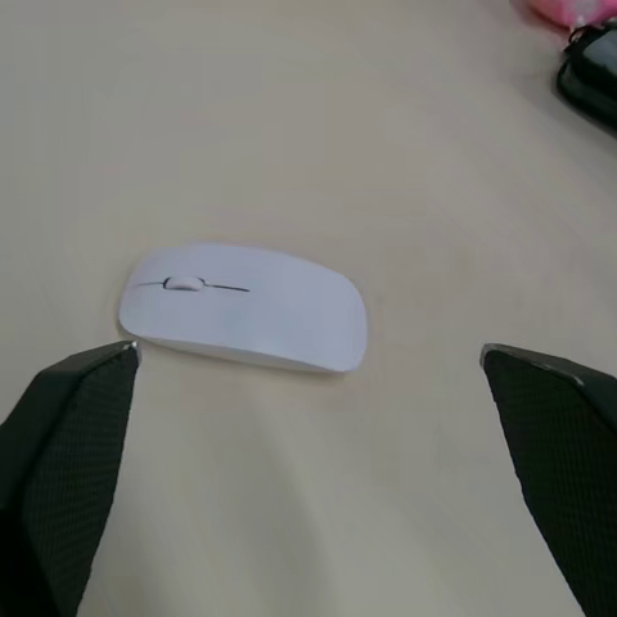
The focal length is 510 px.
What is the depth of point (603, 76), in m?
0.368
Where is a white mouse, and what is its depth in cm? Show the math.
Position in the image: (232, 302)
Opposite edges: (126, 285), (365, 323)
Size in pixels = √((365 - 126)² + (323 - 285)²) = 242 px
Physical size ≈ 11.1 cm
Distance from the camera = focal length · physical size / size in pixels = 510 · 11.1 / 242 = 23.4 cm
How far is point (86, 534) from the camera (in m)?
0.071
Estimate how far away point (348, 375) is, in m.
0.224
